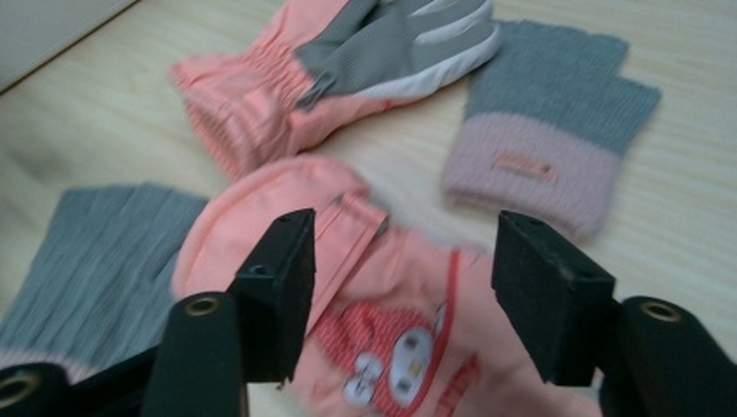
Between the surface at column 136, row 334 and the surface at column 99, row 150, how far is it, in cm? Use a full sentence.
The segment joining the surface at column 99, row 150 and the surface at column 136, row 334 has a length of 13.9 centimeters.

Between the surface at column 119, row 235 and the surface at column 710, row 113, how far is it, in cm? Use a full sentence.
The segment joining the surface at column 710, row 113 and the surface at column 119, row 235 has a length of 34.3 centimeters.

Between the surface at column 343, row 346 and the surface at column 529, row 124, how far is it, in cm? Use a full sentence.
The segment joining the surface at column 529, row 124 and the surface at column 343, row 346 has a length of 14.7 centimeters.

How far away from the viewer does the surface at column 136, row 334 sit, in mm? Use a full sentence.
The camera sees the surface at column 136, row 334 at a depth of 186 millimeters.

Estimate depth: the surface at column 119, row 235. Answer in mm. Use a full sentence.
Relative to the camera, the surface at column 119, row 235 sits at a depth of 217 millimeters.

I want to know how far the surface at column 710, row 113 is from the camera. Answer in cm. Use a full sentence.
The surface at column 710, row 113 appears at a camera distance of 21.1 centimeters.

